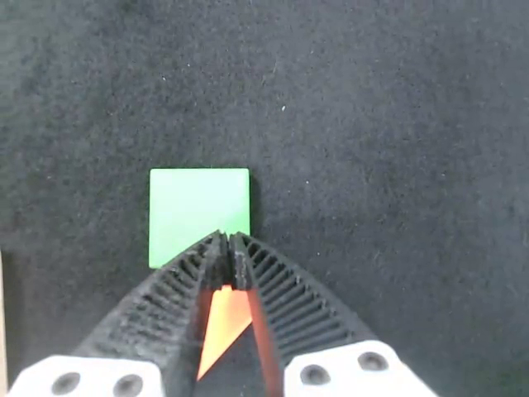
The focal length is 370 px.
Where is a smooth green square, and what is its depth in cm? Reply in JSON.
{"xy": [195, 202], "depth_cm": 13.6}
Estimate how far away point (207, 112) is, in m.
0.149
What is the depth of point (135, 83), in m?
0.149
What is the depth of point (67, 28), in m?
0.149
